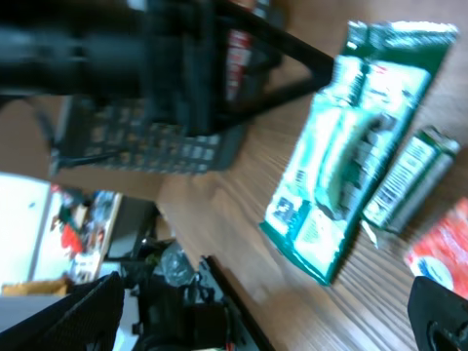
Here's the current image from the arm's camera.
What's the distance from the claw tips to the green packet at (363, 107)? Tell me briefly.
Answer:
From the fingertips, the distance to the green packet at (363, 107) comes to 29.9 centimetres.
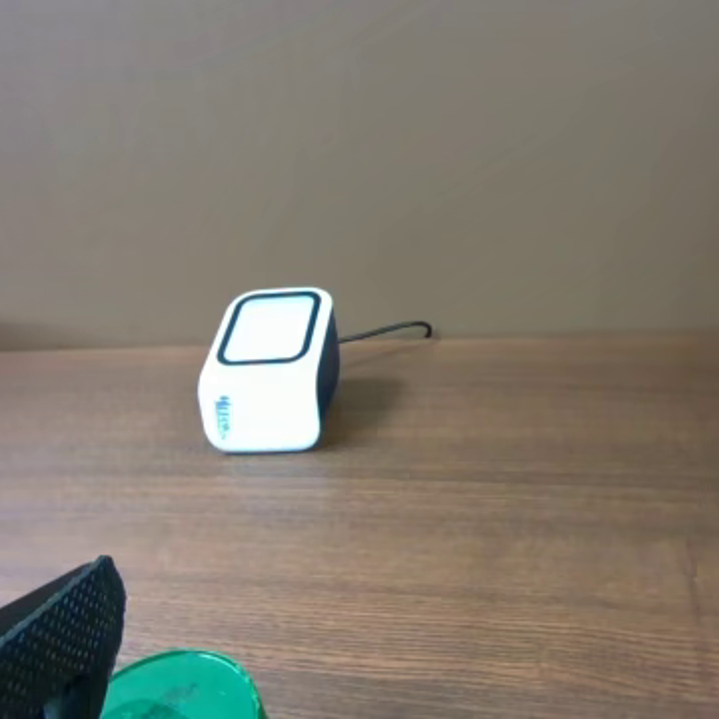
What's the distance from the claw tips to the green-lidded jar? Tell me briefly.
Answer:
From the fingertips, the distance to the green-lidded jar comes to 15.7 centimetres.
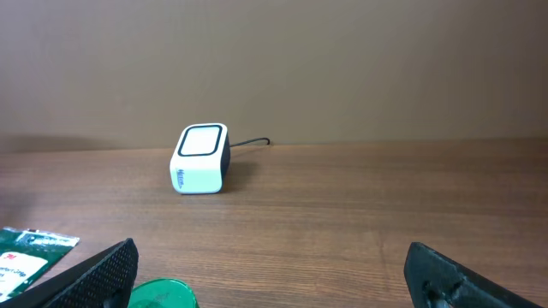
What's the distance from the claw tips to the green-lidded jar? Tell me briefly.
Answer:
From the fingertips, the distance to the green-lidded jar comes to 15.7 centimetres.
